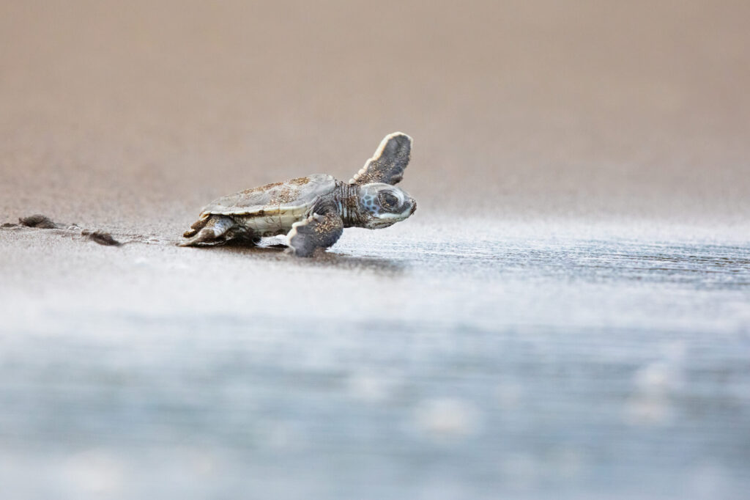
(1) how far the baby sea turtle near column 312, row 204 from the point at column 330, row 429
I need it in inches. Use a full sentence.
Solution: The distance from the baby sea turtle near column 312, row 204 to the point at column 330, row 429 is 6.0 inches.
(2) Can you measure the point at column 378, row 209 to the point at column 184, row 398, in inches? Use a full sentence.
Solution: The direct distance between the point at column 378, row 209 and the point at column 184, row 398 works out to 6.2 inches.
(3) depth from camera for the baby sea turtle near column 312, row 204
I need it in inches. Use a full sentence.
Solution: The depth of the baby sea turtle near column 312, row 204 is 14.1 inches.
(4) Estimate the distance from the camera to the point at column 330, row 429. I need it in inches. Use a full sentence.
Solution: The point at column 330, row 429 lies at roughly 8.3 inches from the camera.
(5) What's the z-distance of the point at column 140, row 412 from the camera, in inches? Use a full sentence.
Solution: Seen from the camera, the point at column 140, row 412 lies at a depth of 8.4 inches.
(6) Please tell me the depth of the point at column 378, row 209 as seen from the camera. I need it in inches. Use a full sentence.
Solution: From the lens, the point at column 378, row 209 is about 14.4 inches away.
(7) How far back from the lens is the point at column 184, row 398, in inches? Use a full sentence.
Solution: The distance from the camera to the point at column 184, row 398 comes out to 8.6 inches.
